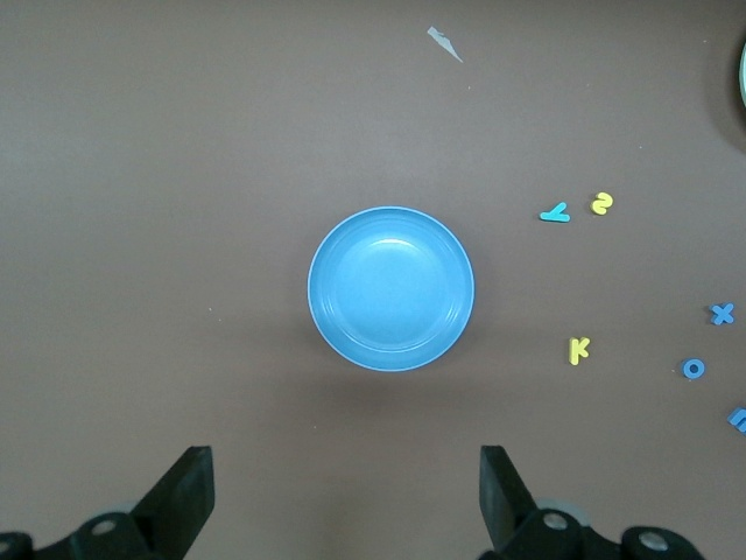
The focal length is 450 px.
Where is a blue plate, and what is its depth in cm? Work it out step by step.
Position in the image: (389, 274)
Opposite edges: (308, 288), (473, 288)
Size in pixels = 473 - 308 = 165 px
True size ≈ 19.6 cm
Distance from the camera = focal length · true size / size in pixels = 450 · 19.6 / 165 = 53.5 cm
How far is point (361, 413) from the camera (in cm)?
58.0
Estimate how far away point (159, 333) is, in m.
0.579
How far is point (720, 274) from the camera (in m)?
0.541
